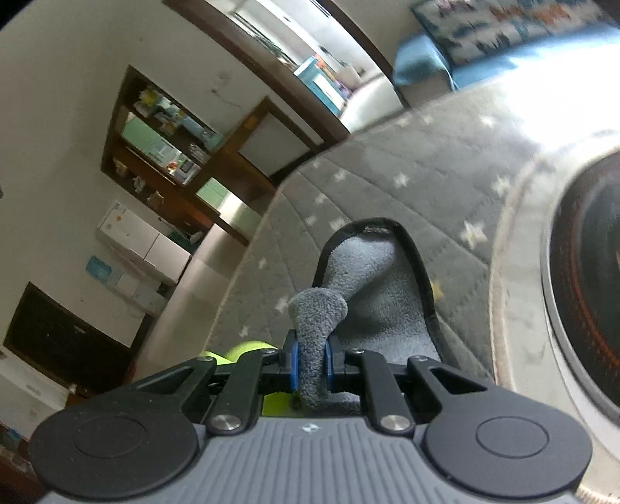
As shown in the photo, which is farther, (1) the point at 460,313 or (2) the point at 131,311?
(2) the point at 131,311

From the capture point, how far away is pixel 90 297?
312.8cm

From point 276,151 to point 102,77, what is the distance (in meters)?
2.264

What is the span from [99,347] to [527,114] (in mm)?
4663

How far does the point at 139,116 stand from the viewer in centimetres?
250.0

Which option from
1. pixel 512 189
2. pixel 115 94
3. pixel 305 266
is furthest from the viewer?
pixel 115 94

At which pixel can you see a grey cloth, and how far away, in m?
(372, 279), 0.159 m

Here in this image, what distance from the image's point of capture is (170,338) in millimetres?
2977

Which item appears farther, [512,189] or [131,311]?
[131,311]

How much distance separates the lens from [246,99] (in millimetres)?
2080

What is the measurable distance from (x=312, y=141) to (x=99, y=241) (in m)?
3.182

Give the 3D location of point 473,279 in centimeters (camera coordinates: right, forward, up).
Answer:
(12.6, 19.7, -0.8)

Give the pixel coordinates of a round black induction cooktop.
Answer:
(581, 279)

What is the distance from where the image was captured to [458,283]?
205mm

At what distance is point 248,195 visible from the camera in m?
3.061

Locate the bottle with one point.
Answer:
(248, 349)

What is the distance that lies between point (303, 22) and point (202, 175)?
10.108 ft

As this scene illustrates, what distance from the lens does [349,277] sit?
0.158m

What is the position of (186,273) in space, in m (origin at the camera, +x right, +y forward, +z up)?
(-1.748, 3.786, -0.073)

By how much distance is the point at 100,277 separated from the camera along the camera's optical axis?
126.64 inches
